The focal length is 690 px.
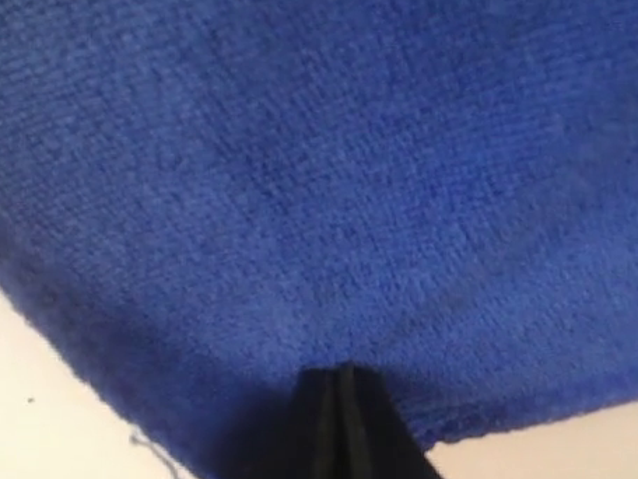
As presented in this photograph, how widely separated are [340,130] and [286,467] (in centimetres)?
4.5

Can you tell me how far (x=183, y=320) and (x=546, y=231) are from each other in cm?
5.8

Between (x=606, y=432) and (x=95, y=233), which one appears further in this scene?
(x=606, y=432)

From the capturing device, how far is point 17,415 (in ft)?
0.433

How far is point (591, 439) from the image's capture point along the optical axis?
0.132 m

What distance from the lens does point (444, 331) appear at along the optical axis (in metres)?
0.113

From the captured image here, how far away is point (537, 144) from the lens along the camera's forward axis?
0.097m

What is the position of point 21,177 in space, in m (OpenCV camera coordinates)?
(-0.041, -0.009, 0.097)

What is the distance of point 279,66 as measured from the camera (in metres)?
0.090

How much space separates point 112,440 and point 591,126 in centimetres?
10.3

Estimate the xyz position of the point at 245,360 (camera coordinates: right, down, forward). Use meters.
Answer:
(-0.012, 0.020, 0.115)

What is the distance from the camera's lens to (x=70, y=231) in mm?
101

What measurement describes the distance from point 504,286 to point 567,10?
0.140 ft

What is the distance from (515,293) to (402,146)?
1.26 inches

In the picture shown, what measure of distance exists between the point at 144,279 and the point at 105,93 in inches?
1.16

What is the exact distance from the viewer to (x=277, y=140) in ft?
0.311

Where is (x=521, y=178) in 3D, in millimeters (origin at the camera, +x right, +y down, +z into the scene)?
(29, -9, 99)

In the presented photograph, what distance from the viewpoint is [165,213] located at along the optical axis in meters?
0.099

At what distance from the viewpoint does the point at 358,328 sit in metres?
0.111

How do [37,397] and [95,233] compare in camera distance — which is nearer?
[95,233]

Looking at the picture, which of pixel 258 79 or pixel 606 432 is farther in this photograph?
pixel 606 432
